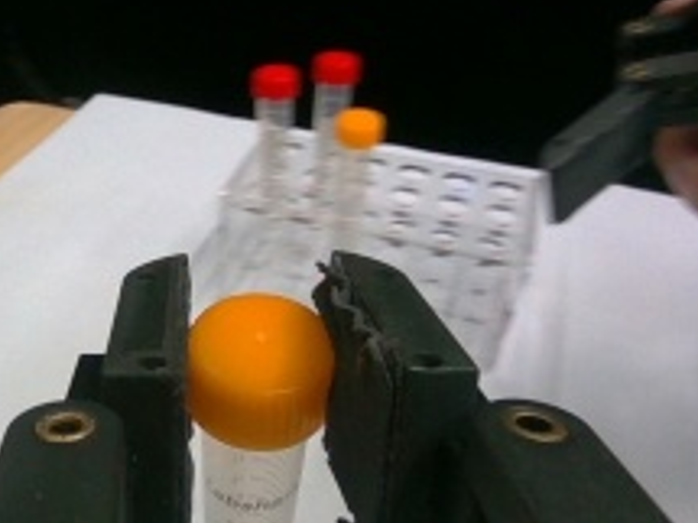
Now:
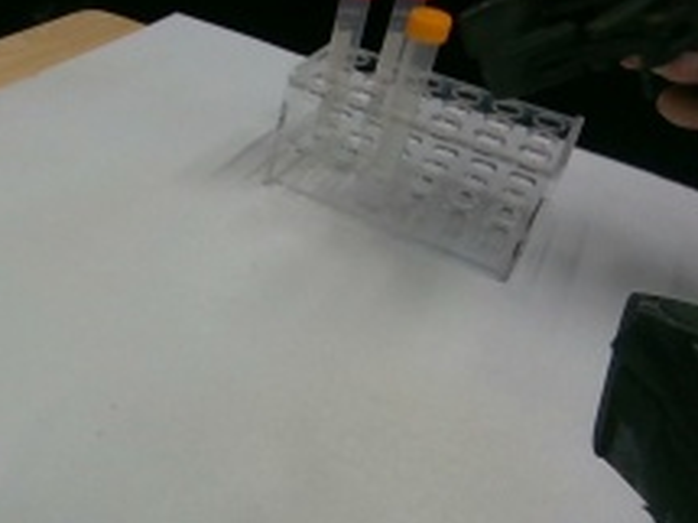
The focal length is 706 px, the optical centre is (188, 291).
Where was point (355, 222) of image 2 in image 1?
hidden
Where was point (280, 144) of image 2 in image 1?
[225, 261]
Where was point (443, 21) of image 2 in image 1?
[372, 123]
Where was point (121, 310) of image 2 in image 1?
hidden
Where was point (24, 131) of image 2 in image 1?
out of view
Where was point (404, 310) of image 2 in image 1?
hidden
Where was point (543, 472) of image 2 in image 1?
out of view
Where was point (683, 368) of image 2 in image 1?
on the gripper
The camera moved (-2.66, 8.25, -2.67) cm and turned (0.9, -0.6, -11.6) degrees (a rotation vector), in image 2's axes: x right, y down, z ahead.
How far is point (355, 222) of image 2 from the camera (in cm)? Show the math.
Same point in image 1: hidden, so can't triangulate
Estimated depth ≈ 42.1 cm
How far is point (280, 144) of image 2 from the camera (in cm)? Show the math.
Same point in image 1: (225, 261)
Lens distortion: small
Corrected for the turn = (225, 261) rotated by (-0.9, 0.6, 11.6) degrees = (237, 281)
Shift in y = 281 - 144 = 137 px
Pixels from centre = 281 - 291 = -10 px
Depth = (focal length · move down - pixels from centre · move ahead) / shift = (706 · 8.25 - (-10) · (-2.67)) / 137 = (5824.5 - 26.7) / 137 = 5797.8 / 137 = 42.3 cm
